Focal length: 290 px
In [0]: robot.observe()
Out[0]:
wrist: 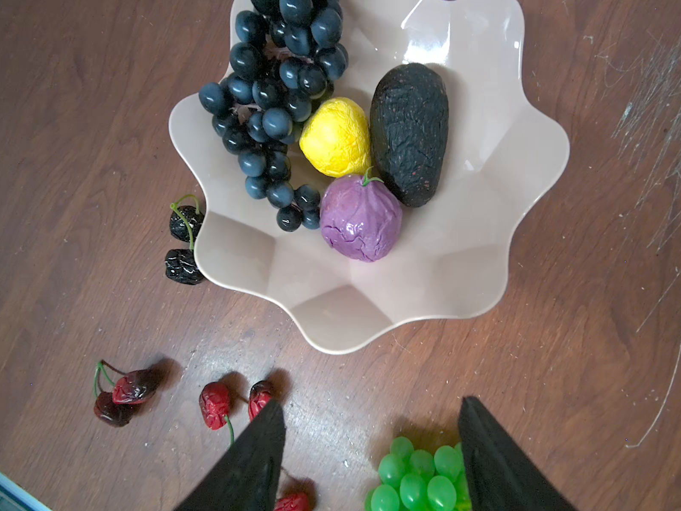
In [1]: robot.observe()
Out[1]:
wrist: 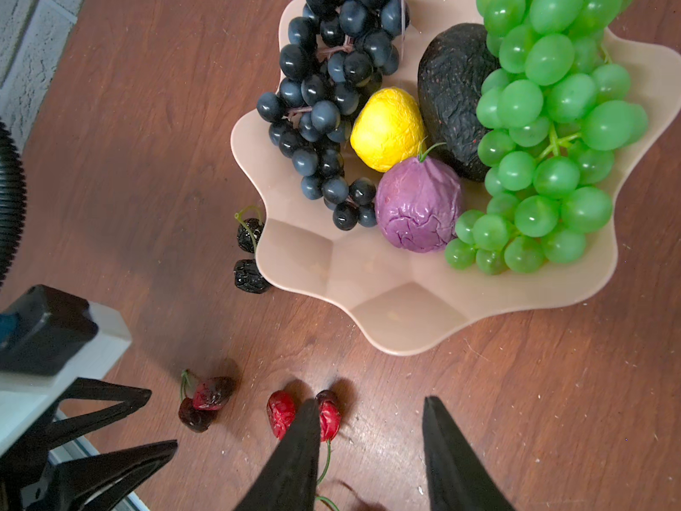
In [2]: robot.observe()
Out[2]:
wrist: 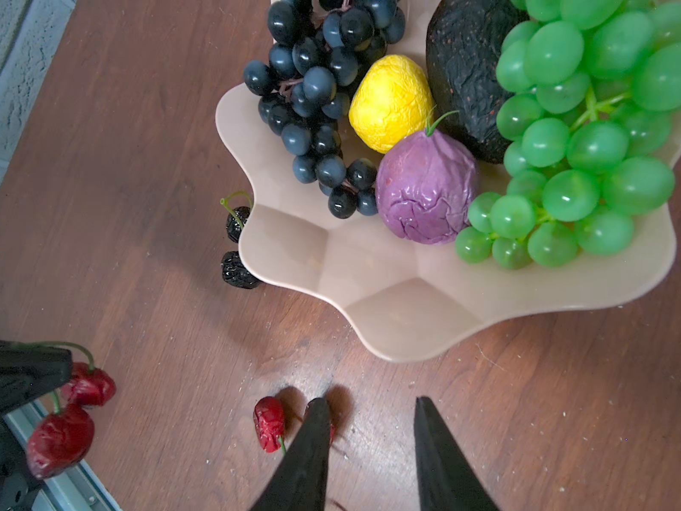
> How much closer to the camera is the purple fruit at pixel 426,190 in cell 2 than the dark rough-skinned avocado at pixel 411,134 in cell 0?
4.8 cm
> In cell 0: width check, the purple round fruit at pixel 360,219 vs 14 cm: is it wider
No
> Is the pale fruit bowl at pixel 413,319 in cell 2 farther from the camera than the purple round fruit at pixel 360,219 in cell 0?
No
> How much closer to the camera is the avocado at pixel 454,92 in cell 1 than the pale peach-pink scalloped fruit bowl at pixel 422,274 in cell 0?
3.3 cm
